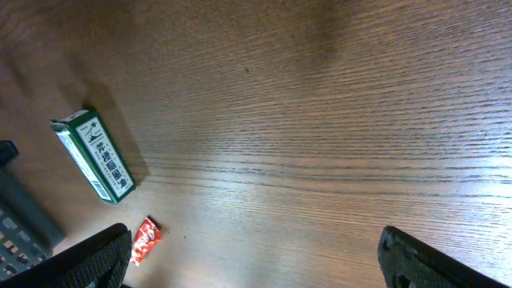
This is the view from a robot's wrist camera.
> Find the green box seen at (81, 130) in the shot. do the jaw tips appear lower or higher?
Lower.
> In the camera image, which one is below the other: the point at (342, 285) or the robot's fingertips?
The point at (342, 285).
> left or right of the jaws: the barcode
Left.
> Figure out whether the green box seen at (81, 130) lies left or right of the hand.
Left.
